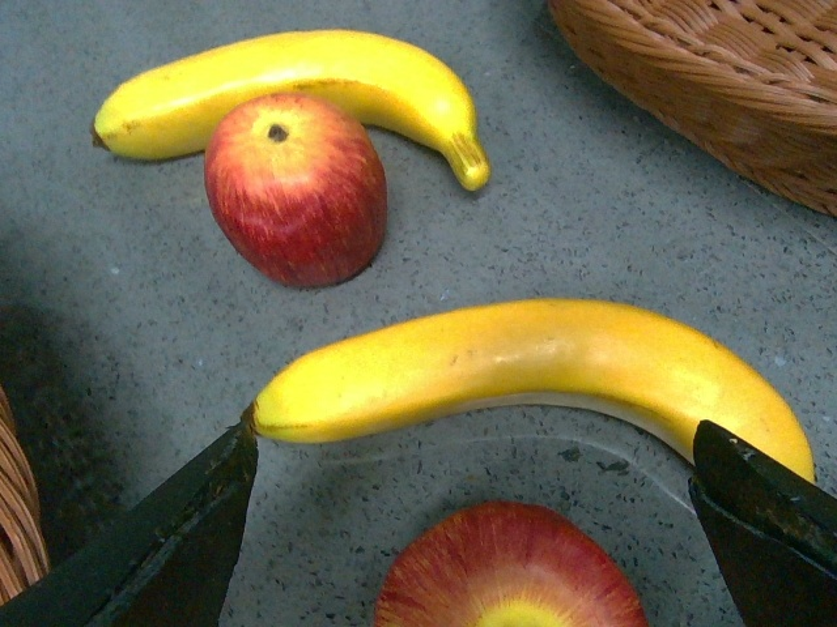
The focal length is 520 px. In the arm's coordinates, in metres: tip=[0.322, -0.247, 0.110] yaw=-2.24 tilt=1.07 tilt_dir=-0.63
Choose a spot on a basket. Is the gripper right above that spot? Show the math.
Basket: at (734, 72)
Spot straight below the gripper: (457, 521)
Gap right in the picture ≈ 0.104 m
Gap up in the picture ≈ 0.141 m
Picture right, in the arm's axes = (cos(yaw), sin(yaw)) = (cos(-2.24), sin(-2.24)) = (-0.620, -0.784)
Picture up, in the arm's axes = (-sin(yaw), cos(yaw)) = (0.784, -0.620)
Move = gap right × picture right + gap up × picture up = 0.104 × (-0.620, -0.784) + 0.141 × (0.784, -0.620) = (0.046, -0.169) m
Target = tip + move = (0.322, -0.247) + (0.046, -0.169) = (0.368, -0.416) m
Length of the move = √(0.046² + (-0.169)²) = 0.175 m
Lined up (within 0.02 m)? 0.175 ≥ 0.02, so no
